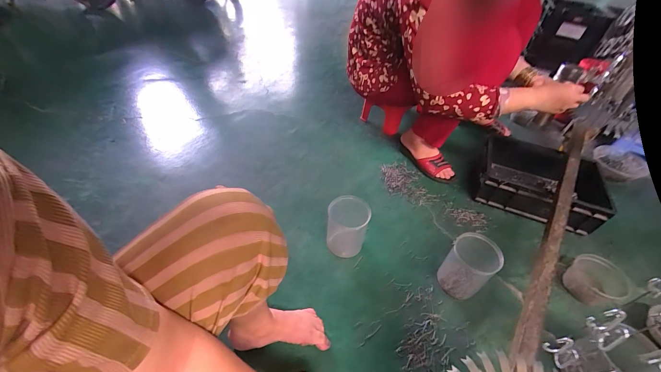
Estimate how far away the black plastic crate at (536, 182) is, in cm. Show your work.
Edge pixels: (481, 166), (615, 209)
Actual size ≈ 44.9 cm
Size in the image = sqrt((615 - 481)^2 + (209 - 166)^2) = 141 px
Focal length ≈ 300 px
Depth = focal length * actual size / size in the image = 300 * 44.9 / 141 = 95.5 cm
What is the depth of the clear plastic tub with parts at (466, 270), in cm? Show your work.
Edge pixels: (442, 289), (492, 240)
Actual size ≈ 16.5 cm
Size in the image = sqrt((492 - 442)^2 + (289 - 240)^2) = 70 px
Depth = focal length * actual size / size in the image = 300 * 16.5 / 70 = 70.7 cm
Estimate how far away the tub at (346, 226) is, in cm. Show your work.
Edge pixels: (348, 195), (348, 258)
Actual size ≈ 16.3 cm
Size in the image = 258 - 195 = 63 px
Depth = focal length * actual size / size in the image = 300 * 16.3 / 63 = 77.6 cm
